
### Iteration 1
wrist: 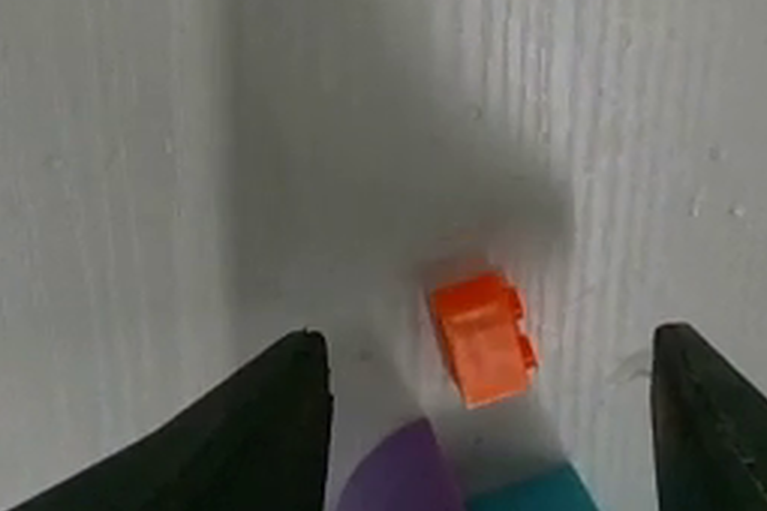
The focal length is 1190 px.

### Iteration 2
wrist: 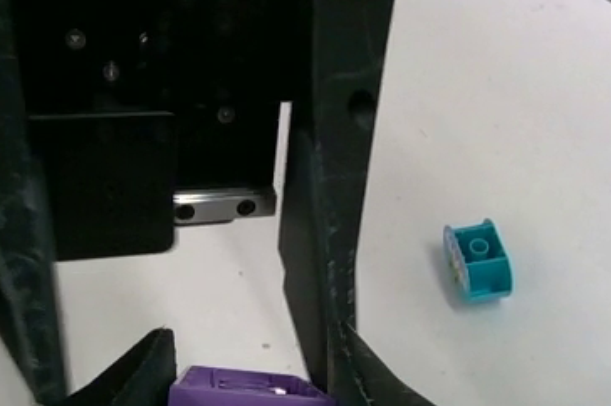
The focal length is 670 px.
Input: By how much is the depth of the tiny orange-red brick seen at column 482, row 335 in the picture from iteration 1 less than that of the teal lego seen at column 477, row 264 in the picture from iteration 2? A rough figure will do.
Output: 30 centimeters.
